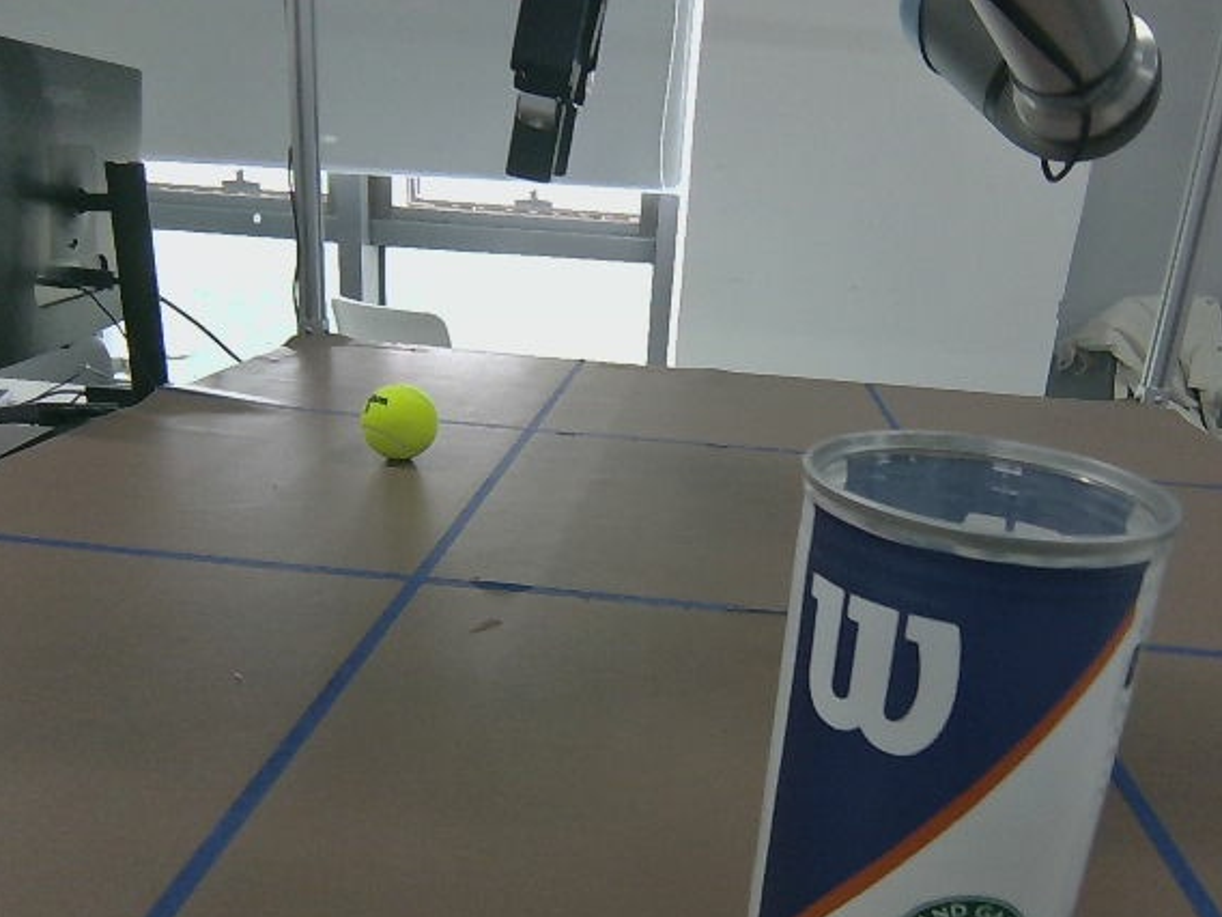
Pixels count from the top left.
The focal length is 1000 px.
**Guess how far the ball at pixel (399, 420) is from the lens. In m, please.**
Maybe 0.796 m.

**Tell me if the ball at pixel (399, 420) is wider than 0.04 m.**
yes

